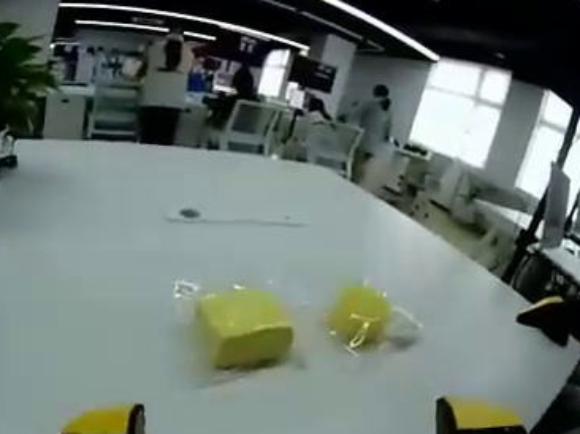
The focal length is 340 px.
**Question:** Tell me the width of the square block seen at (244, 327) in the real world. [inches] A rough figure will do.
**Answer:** 4 inches.

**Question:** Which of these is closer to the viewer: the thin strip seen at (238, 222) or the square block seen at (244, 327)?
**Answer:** The square block.

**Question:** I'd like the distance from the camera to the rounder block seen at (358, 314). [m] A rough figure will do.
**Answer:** 0.39 metres.

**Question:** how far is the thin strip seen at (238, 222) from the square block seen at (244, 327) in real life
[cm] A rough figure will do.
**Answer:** 35 centimetres.

